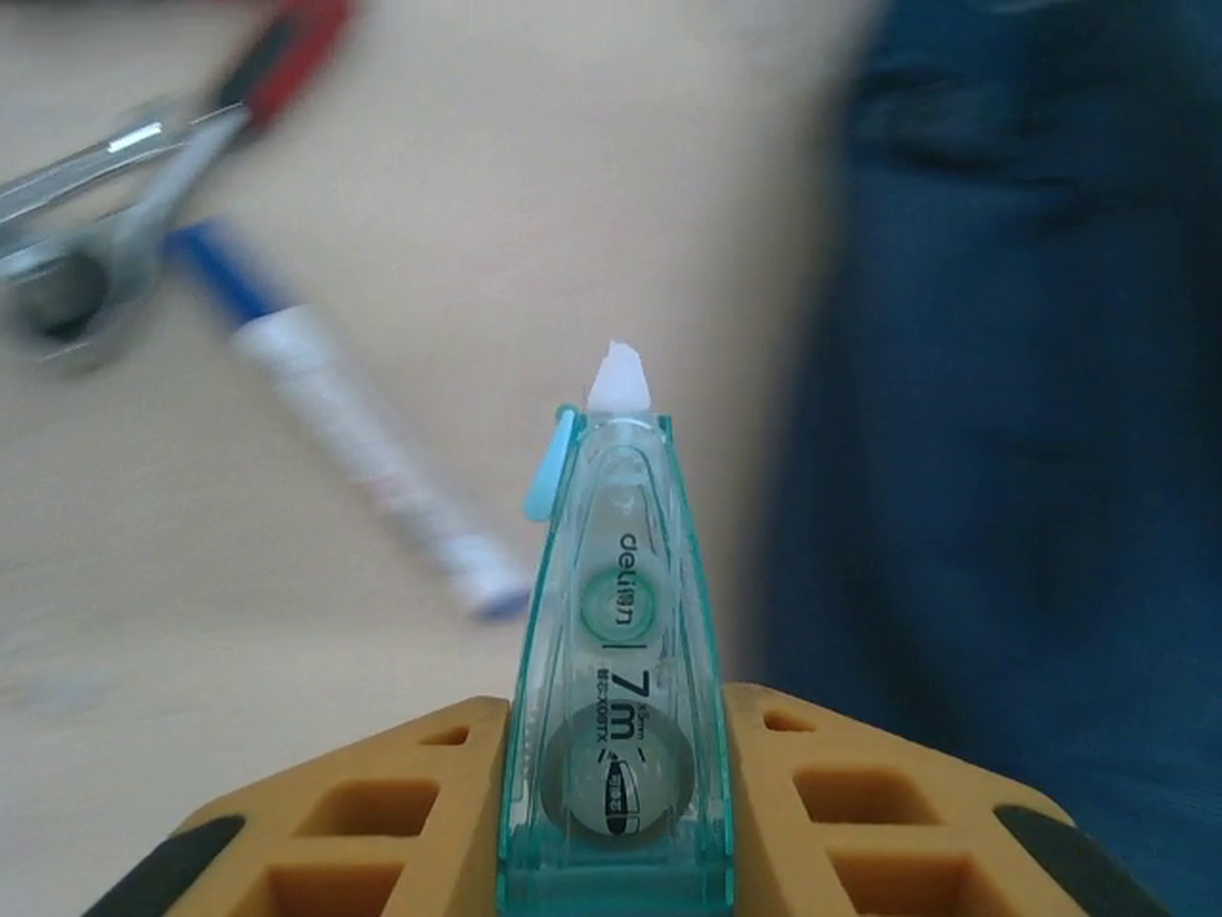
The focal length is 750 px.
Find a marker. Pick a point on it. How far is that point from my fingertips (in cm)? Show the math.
Where the fingertips would meet: at (609, 725), depth ≈ 9.4 cm
Marker: at (281, 335), depth ≈ 20.9 cm
Ahead = object depth − fingertip depth = 20.9 − 9.4 = 11.5 cm
Right of the fingertips ≈ -9.1 cm
Down from the fingertips ≈ -6.8 cm
Distance = √(ahead² + right² + down²) = √(11.5² + (-9.1)² + (-6.8)²) = 16.2 cm
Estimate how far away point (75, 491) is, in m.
0.18
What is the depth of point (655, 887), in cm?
6.8
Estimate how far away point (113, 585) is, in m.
0.18
